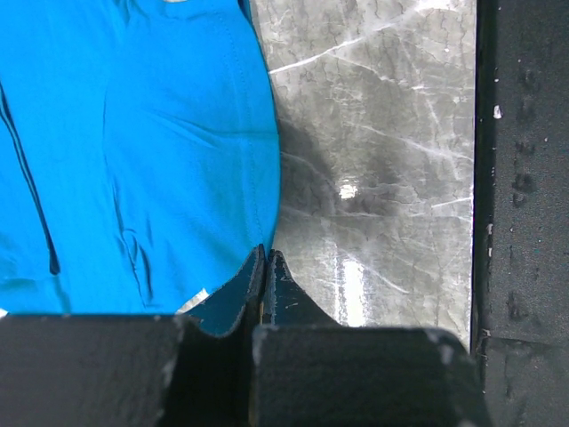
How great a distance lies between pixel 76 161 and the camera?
255 mm

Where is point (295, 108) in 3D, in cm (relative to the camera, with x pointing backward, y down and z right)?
(-18.7, -5.7, 0.7)

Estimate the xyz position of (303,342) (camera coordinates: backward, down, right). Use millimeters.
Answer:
(-32, 12, 2)

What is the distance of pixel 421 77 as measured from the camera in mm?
161

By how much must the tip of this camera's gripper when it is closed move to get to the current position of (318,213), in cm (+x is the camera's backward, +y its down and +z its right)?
(-4.4, -1.9, 2.6)

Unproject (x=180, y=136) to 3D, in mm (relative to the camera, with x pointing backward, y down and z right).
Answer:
(-218, -50, -64)

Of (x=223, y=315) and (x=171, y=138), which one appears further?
(x=171, y=138)

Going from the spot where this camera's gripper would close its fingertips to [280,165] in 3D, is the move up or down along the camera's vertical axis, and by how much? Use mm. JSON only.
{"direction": "up", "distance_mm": 46}

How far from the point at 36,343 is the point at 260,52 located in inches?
7.32

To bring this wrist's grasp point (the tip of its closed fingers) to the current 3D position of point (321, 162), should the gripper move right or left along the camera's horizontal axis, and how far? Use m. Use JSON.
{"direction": "right", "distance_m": 0.026}

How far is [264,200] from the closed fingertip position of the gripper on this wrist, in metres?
0.06

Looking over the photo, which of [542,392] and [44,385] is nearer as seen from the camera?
[44,385]

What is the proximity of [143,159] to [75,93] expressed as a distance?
73mm

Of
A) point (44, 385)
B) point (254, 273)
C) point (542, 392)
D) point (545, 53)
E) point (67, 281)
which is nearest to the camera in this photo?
point (44, 385)

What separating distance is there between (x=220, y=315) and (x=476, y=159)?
0.457 ft

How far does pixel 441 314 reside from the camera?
0.18 m

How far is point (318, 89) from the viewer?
0.592 ft

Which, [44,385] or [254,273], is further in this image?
[254,273]

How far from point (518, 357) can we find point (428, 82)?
0.14 meters

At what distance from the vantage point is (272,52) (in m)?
0.19

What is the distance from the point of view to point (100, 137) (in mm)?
243

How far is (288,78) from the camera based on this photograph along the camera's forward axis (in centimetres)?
18.5

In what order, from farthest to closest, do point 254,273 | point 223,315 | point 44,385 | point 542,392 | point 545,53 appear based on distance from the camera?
point 542,392, point 545,53, point 254,273, point 223,315, point 44,385

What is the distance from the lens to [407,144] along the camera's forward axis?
16.9 cm

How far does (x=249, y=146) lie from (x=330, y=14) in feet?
0.26

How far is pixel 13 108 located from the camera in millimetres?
270

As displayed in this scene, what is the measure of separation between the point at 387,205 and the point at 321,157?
0.04 metres
